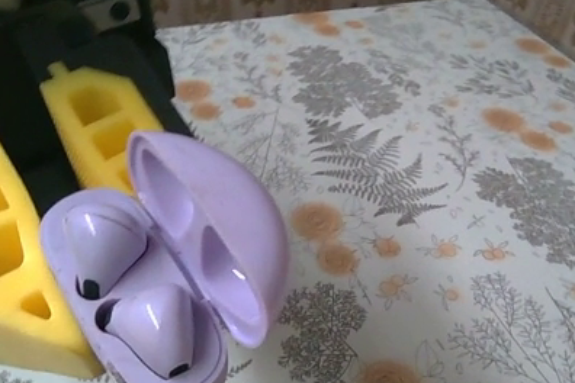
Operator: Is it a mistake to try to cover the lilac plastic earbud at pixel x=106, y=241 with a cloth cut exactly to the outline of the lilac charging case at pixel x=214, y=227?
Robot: no
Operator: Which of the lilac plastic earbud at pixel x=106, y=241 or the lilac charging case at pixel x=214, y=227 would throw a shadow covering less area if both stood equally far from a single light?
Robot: the lilac plastic earbud
